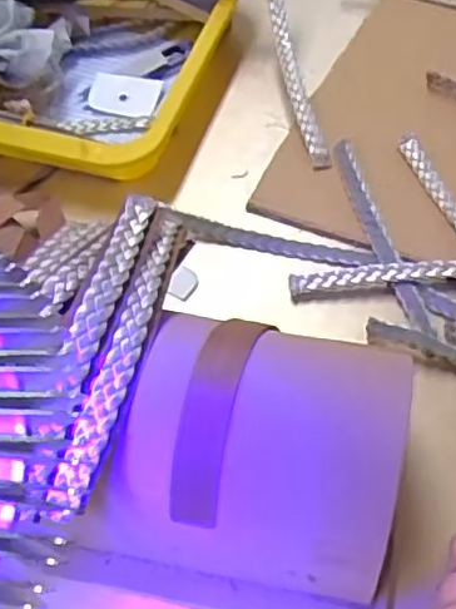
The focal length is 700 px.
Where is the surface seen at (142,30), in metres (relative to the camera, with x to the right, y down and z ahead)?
(-0.069, -0.223, 0.588)

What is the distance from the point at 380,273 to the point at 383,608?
197mm

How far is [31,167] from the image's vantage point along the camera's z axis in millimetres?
524

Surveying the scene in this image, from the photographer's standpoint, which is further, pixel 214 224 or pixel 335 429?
pixel 214 224

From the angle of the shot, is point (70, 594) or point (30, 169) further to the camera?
point (30, 169)

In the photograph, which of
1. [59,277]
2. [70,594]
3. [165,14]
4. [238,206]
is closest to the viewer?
[59,277]

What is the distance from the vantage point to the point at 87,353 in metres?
0.278

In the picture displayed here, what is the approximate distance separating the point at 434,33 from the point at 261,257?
10.67 inches

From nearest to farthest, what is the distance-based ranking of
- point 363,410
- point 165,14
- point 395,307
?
point 363,410, point 395,307, point 165,14

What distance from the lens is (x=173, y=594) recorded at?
336 millimetres

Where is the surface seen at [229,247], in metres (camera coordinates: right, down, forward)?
(0.002, -0.037, 0.467)

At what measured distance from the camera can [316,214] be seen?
46.9 centimetres

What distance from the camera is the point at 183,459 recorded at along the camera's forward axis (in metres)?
0.286

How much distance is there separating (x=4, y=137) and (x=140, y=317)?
0.243 m

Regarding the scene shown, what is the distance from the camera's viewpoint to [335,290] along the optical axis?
436 mm

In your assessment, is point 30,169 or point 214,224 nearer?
point 214,224

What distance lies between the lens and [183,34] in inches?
22.92

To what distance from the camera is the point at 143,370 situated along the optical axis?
0.288 metres

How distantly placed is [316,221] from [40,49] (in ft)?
0.771

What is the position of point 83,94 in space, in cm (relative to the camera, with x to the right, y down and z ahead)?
(-11.0, -16.0, 55.2)

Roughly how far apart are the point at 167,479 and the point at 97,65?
1.286 feet

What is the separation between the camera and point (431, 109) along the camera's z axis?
0.531m

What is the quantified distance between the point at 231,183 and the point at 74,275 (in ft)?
0.704
